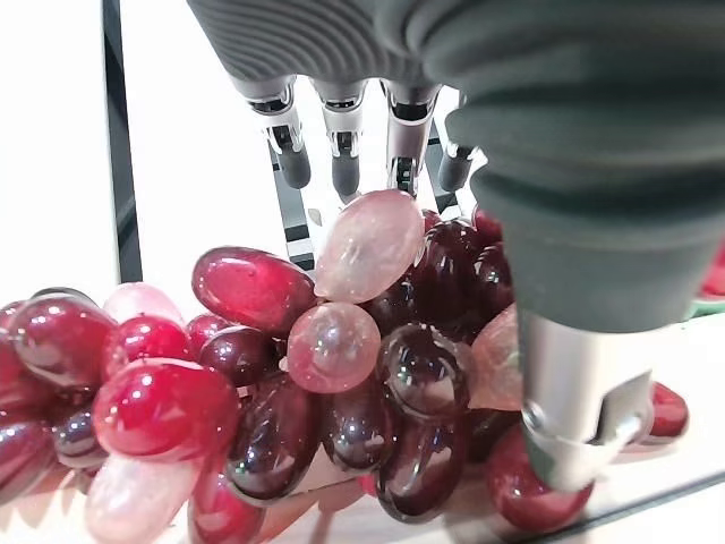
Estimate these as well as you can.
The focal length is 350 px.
Need depth of the surface at <488, 474> from the camera.
A) 4.0 in B) 2.0 in
Answer: A) 4.0 in
Work out how much farther the surface at <305, 502> lies from the camera than the surface at <326, 342> does. (Unit: inches)
Answer: 1.0 in
Work out how far the surface at <709, 368> is from the camera's viewpoint.
A) 3.3 in B) 5.0 in C) 7.6 in
Answer: B) 5.0 in
Tell me how far it is between the surface at <31, 423> and the surface at <709, 368>.
A) 1.9 in B) 8.5 in C) 3.1 in D) 5.1 in
Answer: B) 8.5 in
Range to the surface at <675, 414>?
A) 2.5 in B) 4.3 in C) 7.6 in
Answer: B) 4.3 in
